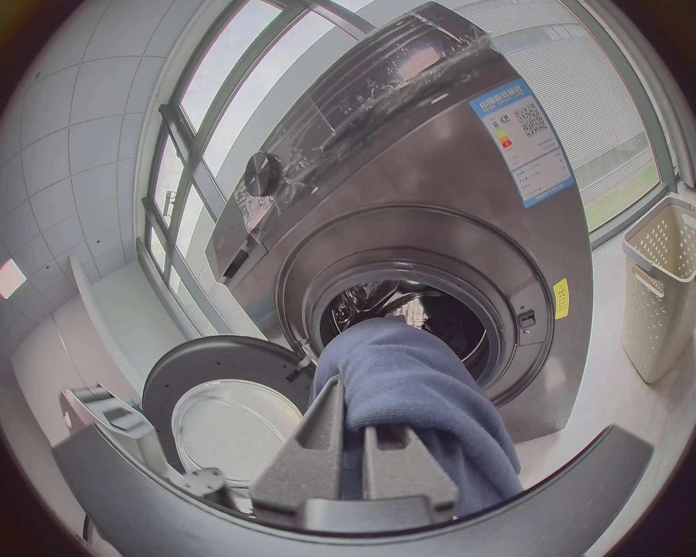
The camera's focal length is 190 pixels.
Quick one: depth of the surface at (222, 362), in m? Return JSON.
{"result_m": 0.292}

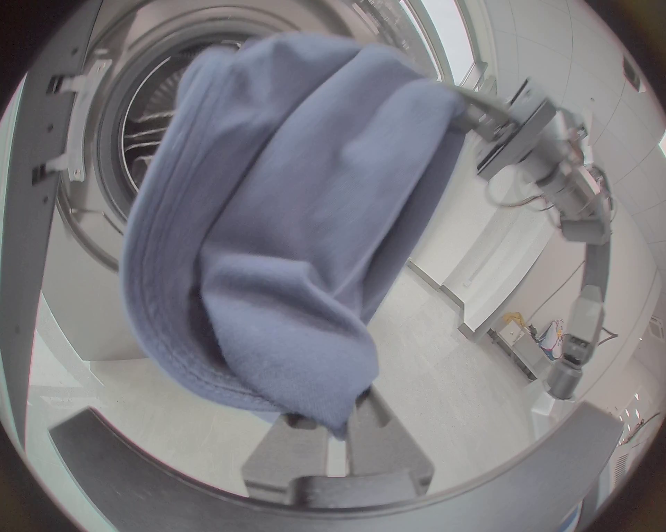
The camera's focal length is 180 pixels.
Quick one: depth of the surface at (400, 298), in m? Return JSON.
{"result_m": 1.333}

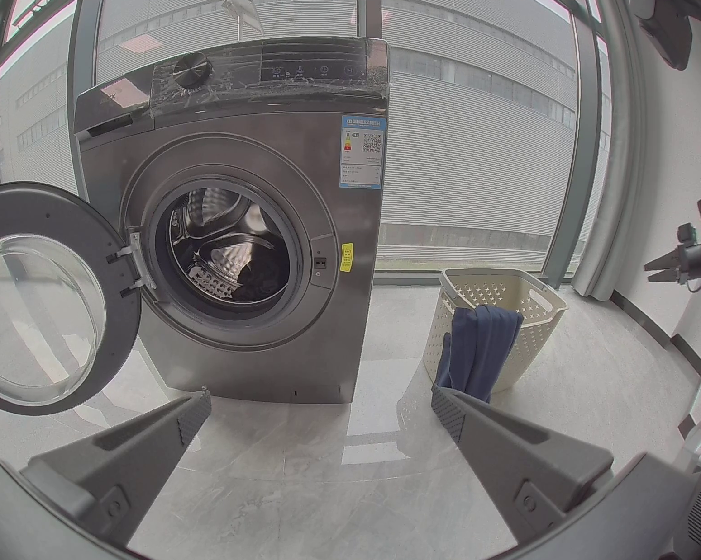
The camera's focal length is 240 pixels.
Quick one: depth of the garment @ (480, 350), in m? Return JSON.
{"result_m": 0.500}

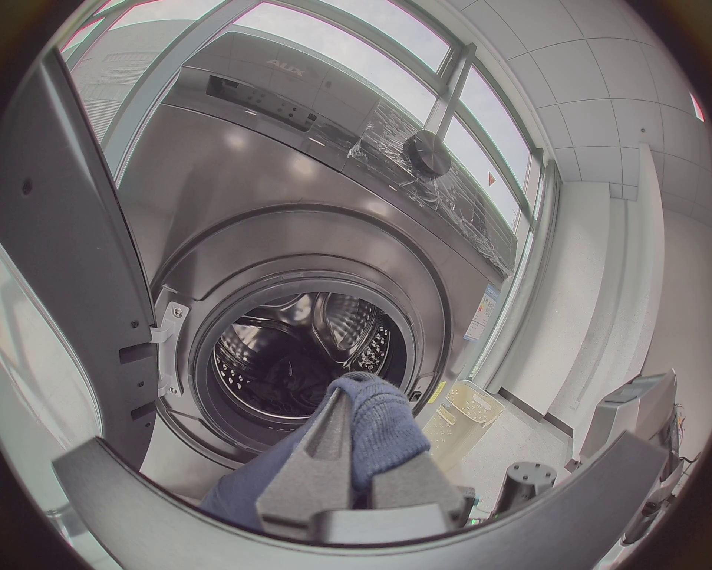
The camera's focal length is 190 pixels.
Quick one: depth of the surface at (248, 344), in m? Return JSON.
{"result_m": 0.468}

